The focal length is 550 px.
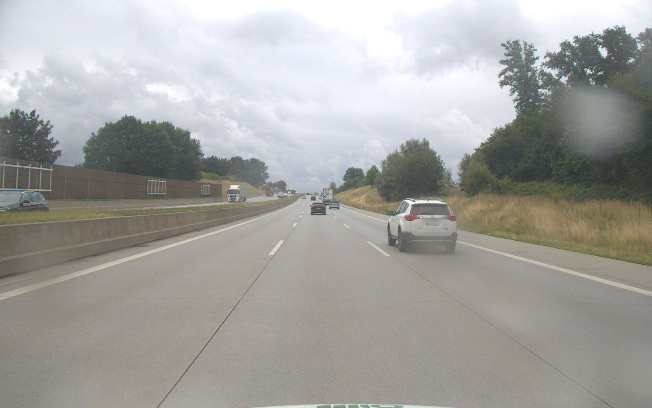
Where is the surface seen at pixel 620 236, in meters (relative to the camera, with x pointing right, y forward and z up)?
(13.54, 25.62, -1.58)

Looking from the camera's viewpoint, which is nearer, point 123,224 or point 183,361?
point 183,361

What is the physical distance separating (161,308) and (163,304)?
50 centimetres

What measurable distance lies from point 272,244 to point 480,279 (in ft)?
33.2

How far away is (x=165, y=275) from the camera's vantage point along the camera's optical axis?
37.1ft

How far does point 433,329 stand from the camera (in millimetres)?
6785

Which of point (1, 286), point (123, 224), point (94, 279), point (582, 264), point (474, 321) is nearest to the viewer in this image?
point (474, 321)

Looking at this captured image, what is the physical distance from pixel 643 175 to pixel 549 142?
29768 millimetres

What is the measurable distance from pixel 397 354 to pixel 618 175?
175 feet

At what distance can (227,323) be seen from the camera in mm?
6973

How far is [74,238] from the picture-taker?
14.3 meters

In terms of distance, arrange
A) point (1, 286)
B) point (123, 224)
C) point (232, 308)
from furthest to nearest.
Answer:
1. point (123, 224)
2. point (1, 286)
3. point (232, 308)

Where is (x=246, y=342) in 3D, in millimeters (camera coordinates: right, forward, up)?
(-929, 6006, -1474)

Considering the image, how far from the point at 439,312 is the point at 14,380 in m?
5.36

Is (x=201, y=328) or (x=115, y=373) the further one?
(x=201, y=328)

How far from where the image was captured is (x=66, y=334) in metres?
6.29

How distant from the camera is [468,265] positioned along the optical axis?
13.9 metres

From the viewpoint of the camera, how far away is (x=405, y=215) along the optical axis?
58.8 ft

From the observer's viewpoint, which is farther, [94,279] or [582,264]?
[582,264]

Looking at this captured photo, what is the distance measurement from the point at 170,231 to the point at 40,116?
4417 centimetres

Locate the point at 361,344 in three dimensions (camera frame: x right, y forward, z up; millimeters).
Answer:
(337, 6080, -1514)

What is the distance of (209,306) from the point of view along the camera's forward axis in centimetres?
804

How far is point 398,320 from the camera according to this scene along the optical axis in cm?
736
